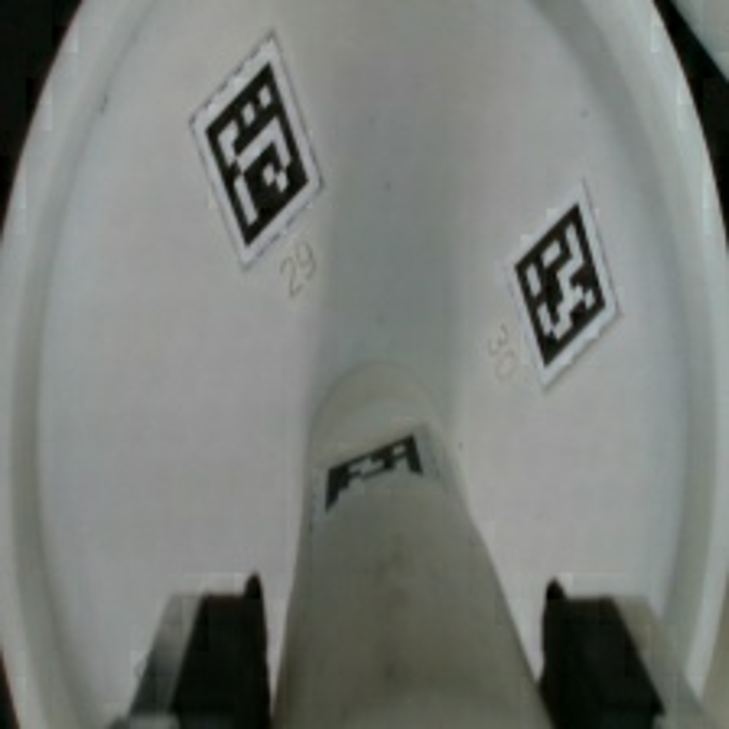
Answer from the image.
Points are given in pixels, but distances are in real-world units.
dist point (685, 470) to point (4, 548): 8 inches
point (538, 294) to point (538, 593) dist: 2 inches
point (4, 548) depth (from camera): 6 inches
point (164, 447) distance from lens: 6 inches
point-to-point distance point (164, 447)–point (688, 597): 6 inches
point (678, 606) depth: 6 inches
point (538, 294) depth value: 6 inches
